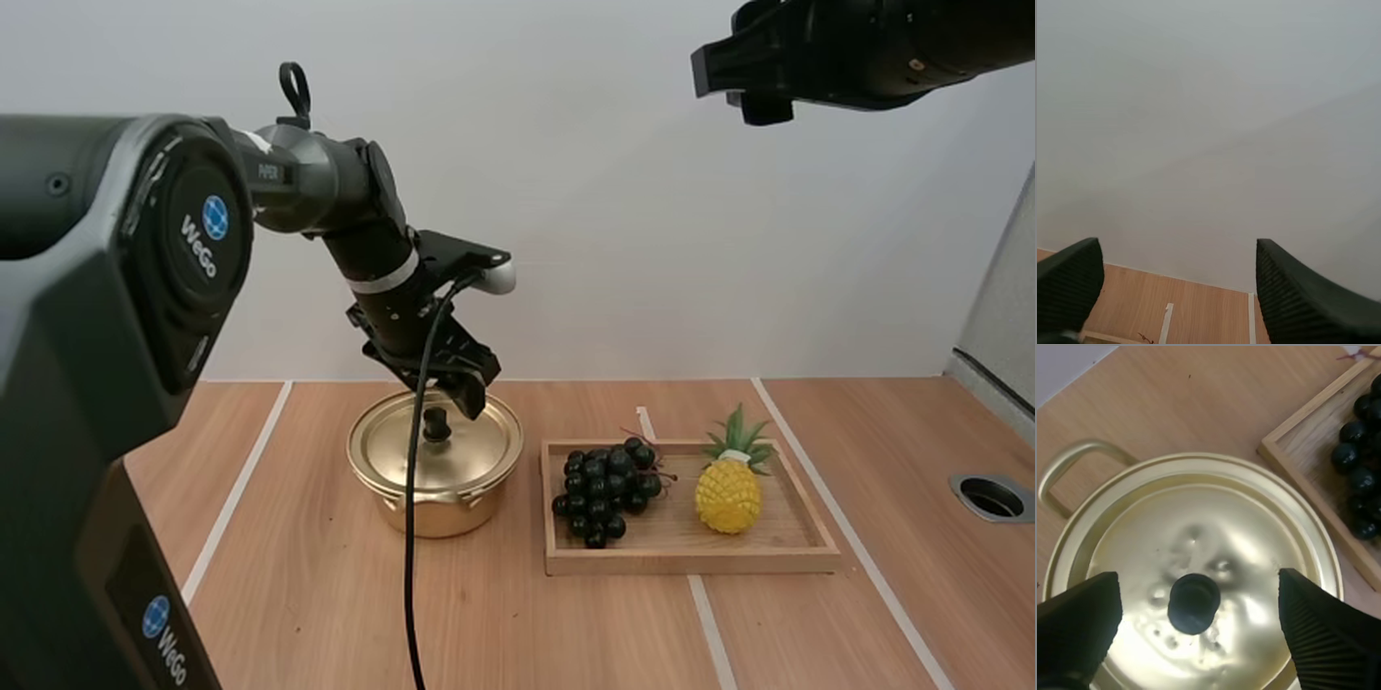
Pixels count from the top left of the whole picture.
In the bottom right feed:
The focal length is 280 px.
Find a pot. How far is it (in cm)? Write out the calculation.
Position in the image: (1263, 539)
Edges: (1048, 564), (1338, 564)
Size in pixels = 1338 - 1048 = 290 px
Real size: about 16.8 cm
Depth = focal length * real size / size in pixels = 280 * 16.8 / 290 = 16.2 cm
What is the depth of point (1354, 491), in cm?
19.7
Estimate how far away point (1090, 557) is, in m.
0.164
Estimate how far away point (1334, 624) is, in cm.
7.0
